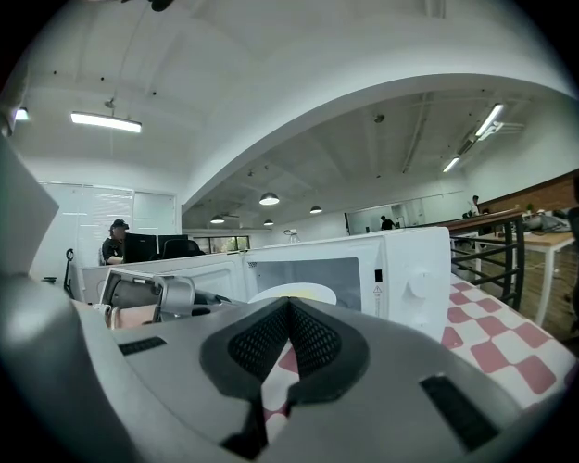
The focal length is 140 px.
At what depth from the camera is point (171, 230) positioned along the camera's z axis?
2516 millimetres

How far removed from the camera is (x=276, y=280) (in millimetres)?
495

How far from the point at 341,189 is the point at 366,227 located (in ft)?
6.213

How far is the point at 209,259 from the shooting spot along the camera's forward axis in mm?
289

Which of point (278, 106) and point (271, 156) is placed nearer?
point (278, 106)

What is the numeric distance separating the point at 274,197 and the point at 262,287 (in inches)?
126.07

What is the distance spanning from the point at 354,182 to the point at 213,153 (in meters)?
5.130

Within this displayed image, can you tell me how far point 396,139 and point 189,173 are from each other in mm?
5309

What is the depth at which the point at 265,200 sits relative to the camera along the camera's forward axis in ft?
11.408

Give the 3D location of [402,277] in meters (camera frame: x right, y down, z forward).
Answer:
(0.161, 0.066, 0.161)

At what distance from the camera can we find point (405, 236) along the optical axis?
163mm

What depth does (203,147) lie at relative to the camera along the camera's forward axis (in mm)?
2341

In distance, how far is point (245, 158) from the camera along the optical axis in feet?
5.362

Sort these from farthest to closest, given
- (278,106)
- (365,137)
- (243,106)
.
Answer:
(365,137) > (243,106) > (278,106)

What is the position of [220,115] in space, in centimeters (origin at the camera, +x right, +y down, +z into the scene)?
(-130.8, -217.7, 202.1)

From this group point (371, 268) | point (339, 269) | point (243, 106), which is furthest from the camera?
point (243, 106)

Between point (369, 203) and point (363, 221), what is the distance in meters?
0.817

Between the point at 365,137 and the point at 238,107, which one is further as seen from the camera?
the point at 365,137

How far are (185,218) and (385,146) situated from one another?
7130mm

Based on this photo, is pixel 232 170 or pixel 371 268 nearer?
pixel 371 268

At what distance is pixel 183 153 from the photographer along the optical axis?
2.756 m

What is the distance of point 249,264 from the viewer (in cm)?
37.2

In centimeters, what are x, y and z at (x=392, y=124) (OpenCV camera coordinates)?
(241.3, -253.7, 235.6)
